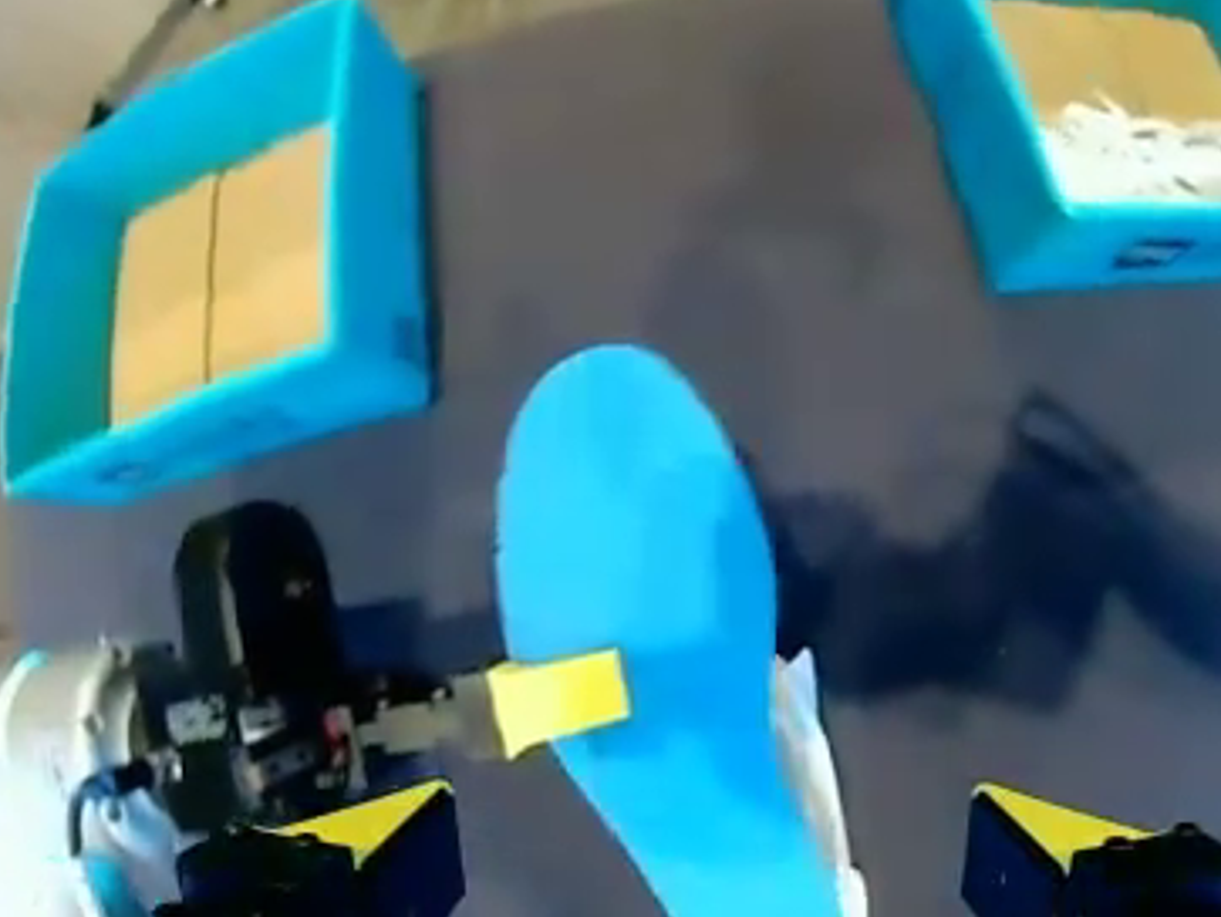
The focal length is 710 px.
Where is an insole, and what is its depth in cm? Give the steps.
Pixel: (629, 588)
Endpoints: (534, 736), (775, 670)
Span in pixels = sqrt((775 - 534)**2 + (736 - 670)**2) = 250 px
True span ~ 7.8 cm
Distance = focal length * true span / span in pixels = 710 * 7.8 / 250 = 22.2 cm
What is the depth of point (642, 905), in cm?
46.8
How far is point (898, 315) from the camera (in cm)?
46.9
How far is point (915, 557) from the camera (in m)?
0.466
